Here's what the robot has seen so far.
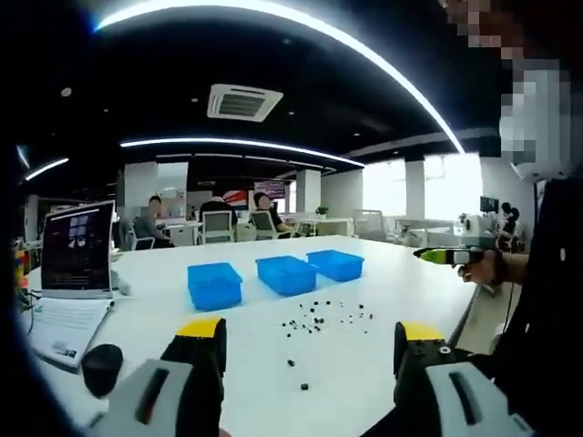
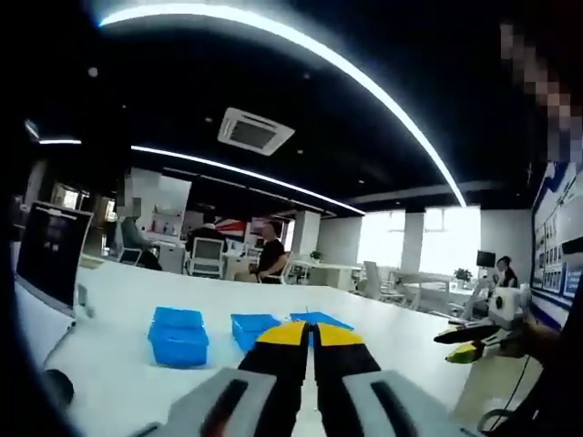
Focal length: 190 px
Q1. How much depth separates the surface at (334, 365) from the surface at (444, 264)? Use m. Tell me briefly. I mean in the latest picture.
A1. Roughly 3.73 meters farther from the camera.

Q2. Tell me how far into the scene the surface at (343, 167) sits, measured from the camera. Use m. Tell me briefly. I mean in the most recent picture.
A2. 3.26 meters.

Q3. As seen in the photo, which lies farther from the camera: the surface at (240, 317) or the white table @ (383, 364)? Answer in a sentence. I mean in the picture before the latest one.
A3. The surface at (240, 317) is further away.

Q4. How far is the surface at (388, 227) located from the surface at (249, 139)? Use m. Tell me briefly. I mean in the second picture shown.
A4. Best guess: 4.23 meters.

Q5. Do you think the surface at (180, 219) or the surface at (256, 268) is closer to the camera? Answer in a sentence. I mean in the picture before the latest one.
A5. I'd say the surface at (256, 268).

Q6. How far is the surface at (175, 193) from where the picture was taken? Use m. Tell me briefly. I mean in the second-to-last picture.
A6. About 3.27 meters.

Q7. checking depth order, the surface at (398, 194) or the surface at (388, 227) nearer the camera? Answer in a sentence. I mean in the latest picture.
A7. I'd say the surface at (398, 194).

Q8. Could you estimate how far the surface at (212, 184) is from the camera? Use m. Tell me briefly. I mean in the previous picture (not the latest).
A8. Somewhere near 4.73 meters.

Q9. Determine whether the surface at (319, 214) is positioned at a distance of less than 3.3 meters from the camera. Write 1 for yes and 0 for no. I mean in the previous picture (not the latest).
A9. 0

